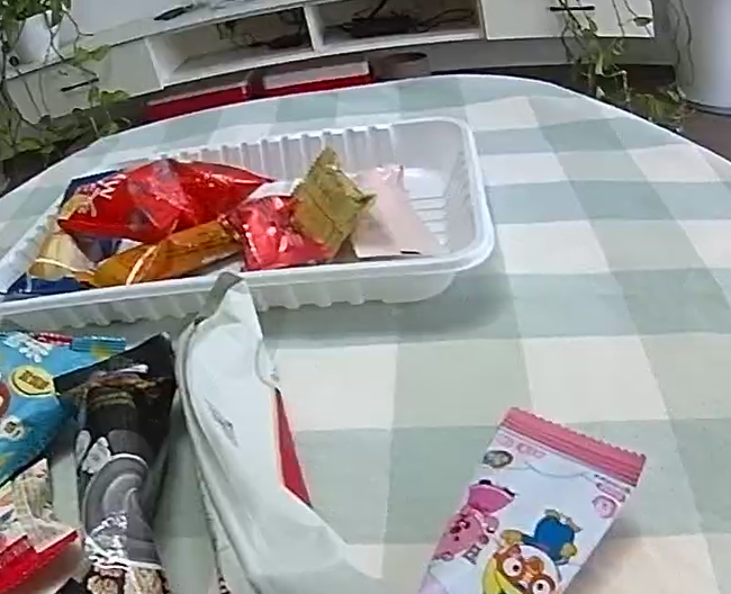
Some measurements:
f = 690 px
white pouch position in the image ... 267,514
deeper of the spot at pixel 361,475 and the spot at pixel 608,329 ... spot at pixel 608,329
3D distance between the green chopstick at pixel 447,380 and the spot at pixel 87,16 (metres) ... Not visible
